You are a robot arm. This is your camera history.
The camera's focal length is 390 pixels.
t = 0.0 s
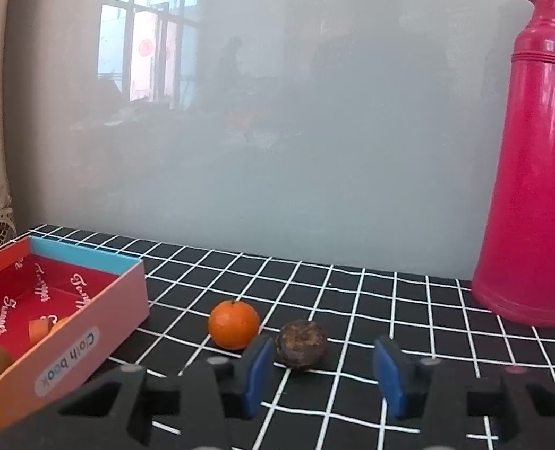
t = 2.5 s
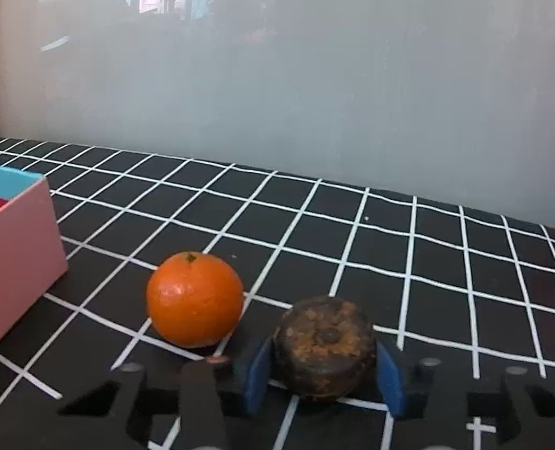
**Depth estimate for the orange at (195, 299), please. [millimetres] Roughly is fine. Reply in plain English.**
I'd estimate 154 millimetres.

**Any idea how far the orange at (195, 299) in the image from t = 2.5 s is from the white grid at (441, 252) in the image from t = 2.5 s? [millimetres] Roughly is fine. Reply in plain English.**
Roughly 169 millimetres in a straight line.

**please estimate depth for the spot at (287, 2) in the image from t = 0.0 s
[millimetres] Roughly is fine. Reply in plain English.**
It's 443 millimetres away.

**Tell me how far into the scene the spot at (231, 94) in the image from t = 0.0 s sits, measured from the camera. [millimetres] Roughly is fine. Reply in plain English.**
The spot at (231, 94) in the image from t = 0.0 s sits about 497 millimetres away.

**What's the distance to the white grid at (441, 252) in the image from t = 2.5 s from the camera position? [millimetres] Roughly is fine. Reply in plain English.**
Maybe 246 millimetres.

